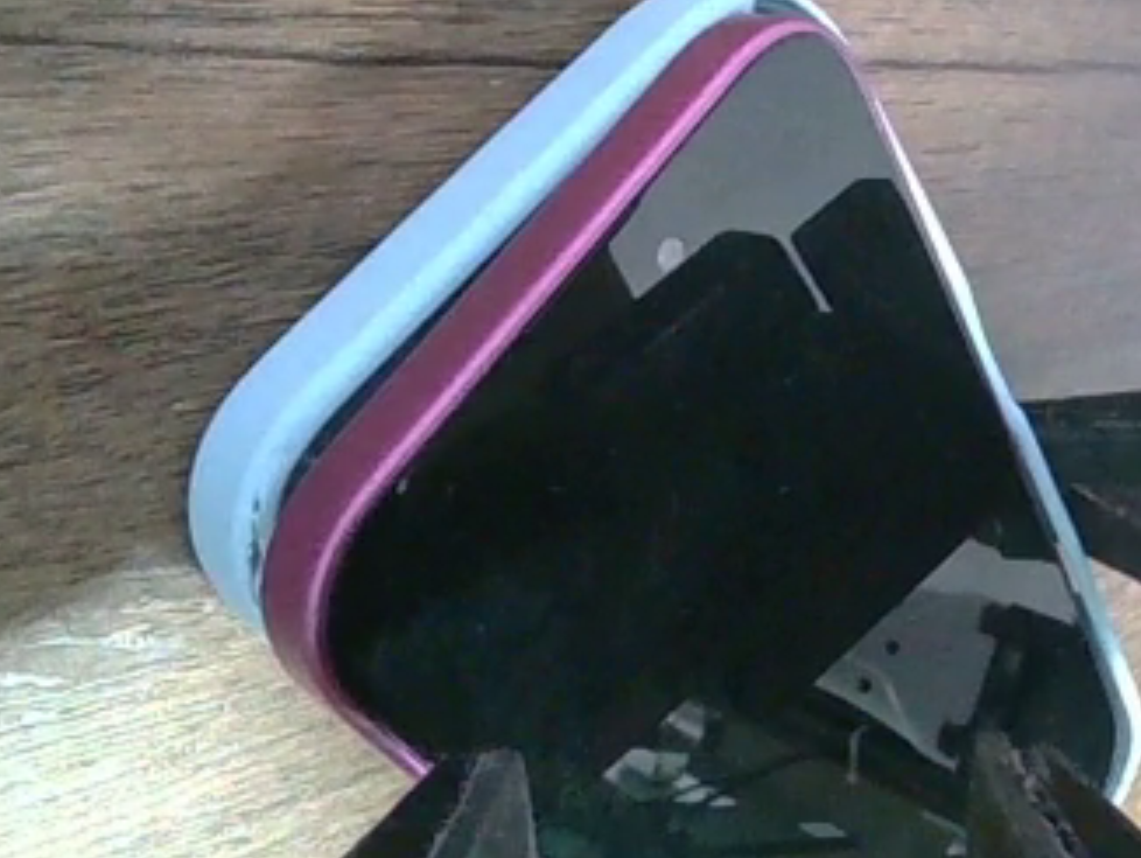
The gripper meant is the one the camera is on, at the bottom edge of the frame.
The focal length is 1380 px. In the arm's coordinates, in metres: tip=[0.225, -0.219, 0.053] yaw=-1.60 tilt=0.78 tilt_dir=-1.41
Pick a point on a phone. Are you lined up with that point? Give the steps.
Phone: pixel (694, 527)
Going straight down, the gripper lands at: (539, 694)
Error right in the image ≈ 0.018 m
Error up in the image ≈ 0.009 m
Image right, in the arm's axes = (cos(yaw), sin(yaw)) = (cos(-1.60), sin(-1.60)) = (-0.029, -1.000)
Image up, in the arm's axes = (-sin(yaw), cos(yaw)) = (1.000, -0.029)
Move = error right · image right + error up · image up = 0.018 · (-0.029, -1.000) + 0.009 · (1.000, -0.029) = (0.008, -0.018) m
Goal = tip + move = (0.225, -0.219) + (0.008, -0.018) = (0.233, -0.237) m
Length of the move = √(0.008² + (-0.018)²) = 0.01970 m
Lined up (within 0.02 m)? 0.01970 < 0.02, so yes
